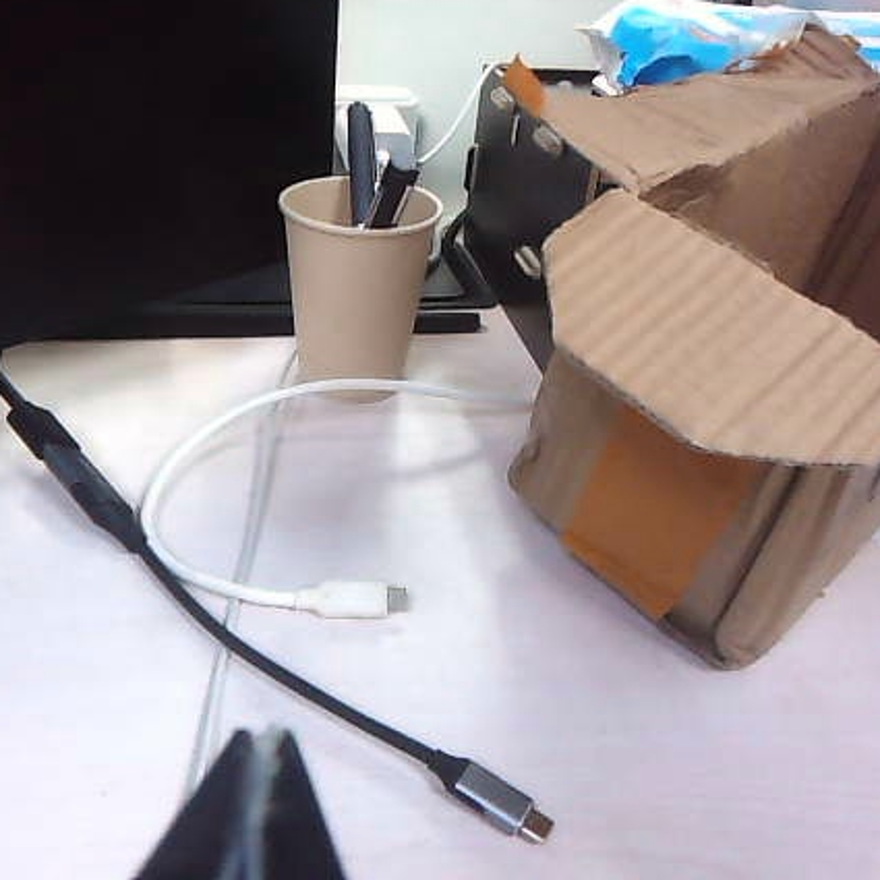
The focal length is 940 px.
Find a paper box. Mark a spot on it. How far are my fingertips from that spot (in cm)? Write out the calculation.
Where the fingertips would meet: at (267, 762), depth ≈ 9.5 cm
Paper box: at (777, 309), depth ≈ 23.9 cm
Ahead = object depth − fingertip depth = 23.9 − 9.5 = 14.4 cm
Right of the fingertips ≈ 11.5 cm
Down from the fingertips ≈ -5.7 cm
Total distance = √(ahead² + right² + down²) = √(14.4² + 11.5² + (-5.7)²) = 19.3 cm
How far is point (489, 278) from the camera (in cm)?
57.3
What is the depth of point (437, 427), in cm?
44.0
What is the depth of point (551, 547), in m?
0.37
